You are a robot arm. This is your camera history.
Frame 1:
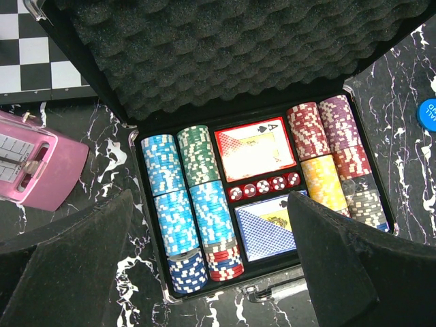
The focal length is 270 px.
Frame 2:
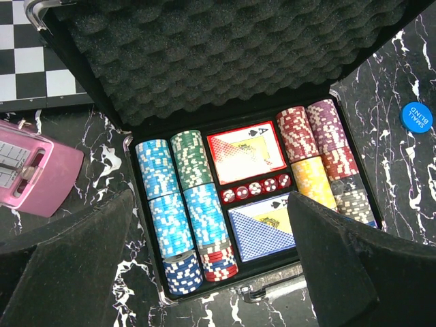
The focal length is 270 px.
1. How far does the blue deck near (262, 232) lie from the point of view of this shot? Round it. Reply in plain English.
13 inches from the camera.
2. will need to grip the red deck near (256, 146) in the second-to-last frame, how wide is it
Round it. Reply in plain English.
4 inches or so.
